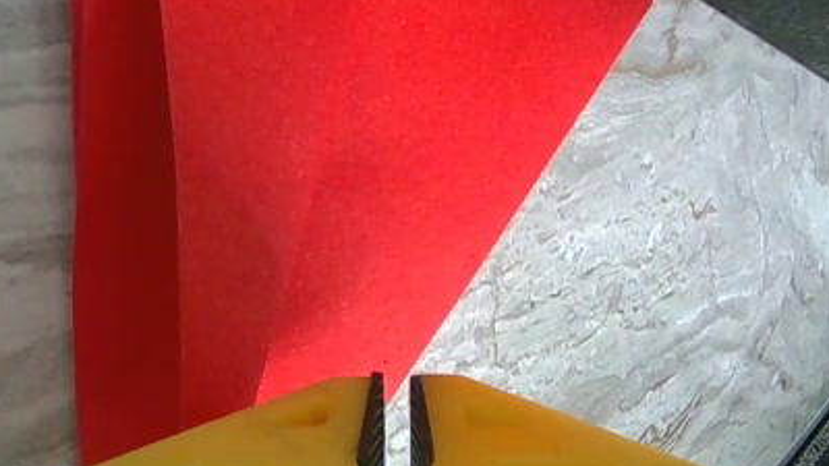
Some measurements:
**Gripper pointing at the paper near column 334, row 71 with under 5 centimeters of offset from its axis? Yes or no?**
yes

